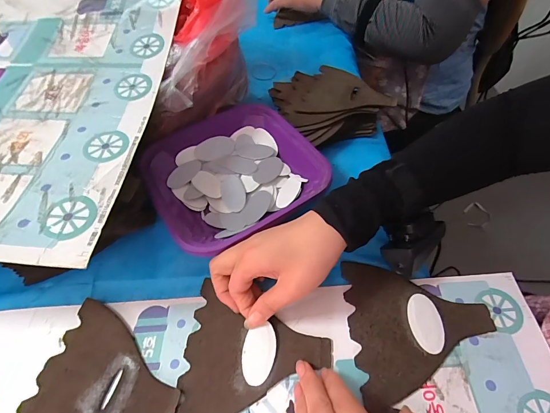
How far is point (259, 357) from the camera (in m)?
0.27
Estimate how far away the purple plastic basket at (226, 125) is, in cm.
37.3
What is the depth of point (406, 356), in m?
0.28
